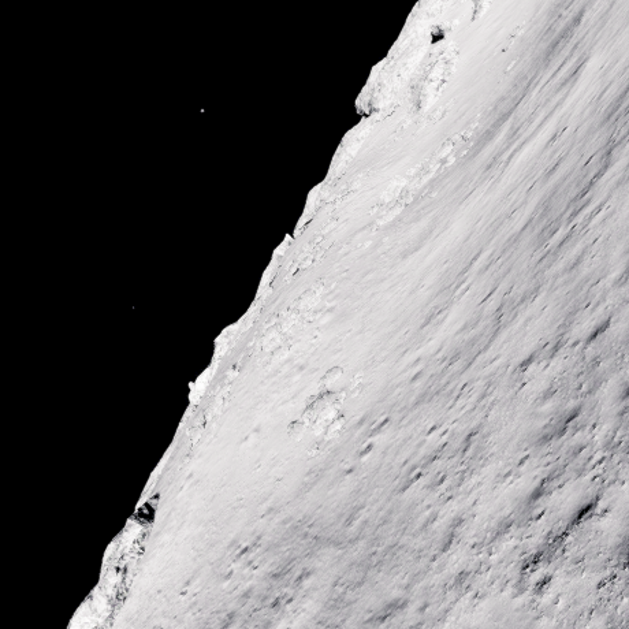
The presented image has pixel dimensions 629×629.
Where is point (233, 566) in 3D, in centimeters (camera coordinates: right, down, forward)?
(-363, 1109, 1925)

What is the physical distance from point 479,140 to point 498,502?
26.6 m

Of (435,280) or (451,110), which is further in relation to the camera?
(451,110)

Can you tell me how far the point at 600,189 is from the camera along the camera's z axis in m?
13.5

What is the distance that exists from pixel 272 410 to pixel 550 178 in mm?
18706

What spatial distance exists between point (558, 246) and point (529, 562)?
9231 mm

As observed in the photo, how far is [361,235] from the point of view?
34752 mm

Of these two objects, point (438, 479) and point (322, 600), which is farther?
point (322, 600)

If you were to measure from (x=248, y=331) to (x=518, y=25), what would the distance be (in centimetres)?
3899

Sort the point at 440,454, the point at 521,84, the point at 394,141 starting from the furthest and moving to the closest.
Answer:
the point at 394,141 > the point at 521,84 > the point at 440,454

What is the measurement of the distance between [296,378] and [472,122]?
24314 millimetres

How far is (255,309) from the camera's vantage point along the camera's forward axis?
4775 centimetres

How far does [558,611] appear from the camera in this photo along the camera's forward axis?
7.01m

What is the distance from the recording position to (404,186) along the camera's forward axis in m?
35.6

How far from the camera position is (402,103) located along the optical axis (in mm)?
57590

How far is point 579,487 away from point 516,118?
79.4 ft

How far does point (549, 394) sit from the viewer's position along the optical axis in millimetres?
10180

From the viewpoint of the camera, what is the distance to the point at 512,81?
33244 mm

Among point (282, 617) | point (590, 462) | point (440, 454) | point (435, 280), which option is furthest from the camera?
point (435, 280)

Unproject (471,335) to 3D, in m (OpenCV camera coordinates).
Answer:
(5.21, 0.69, 15.16)

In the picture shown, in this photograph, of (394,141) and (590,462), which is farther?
(394,141)

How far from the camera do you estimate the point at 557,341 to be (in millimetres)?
11082

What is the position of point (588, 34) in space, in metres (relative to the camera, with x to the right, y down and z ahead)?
(14.22, -14.64, 23.77)
